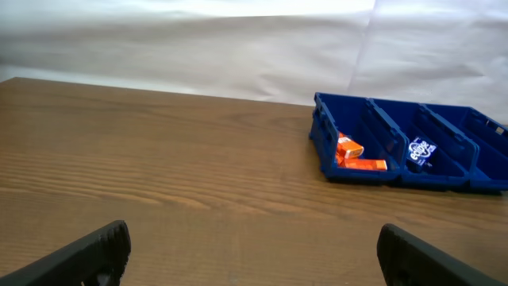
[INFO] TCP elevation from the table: 16.3 cm
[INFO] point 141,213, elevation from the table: 0.0 cm
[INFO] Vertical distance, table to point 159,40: 11.4 cm
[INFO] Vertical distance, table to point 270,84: 4.3 cm
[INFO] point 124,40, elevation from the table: 10.7 cm
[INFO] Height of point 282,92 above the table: 2.7 cm
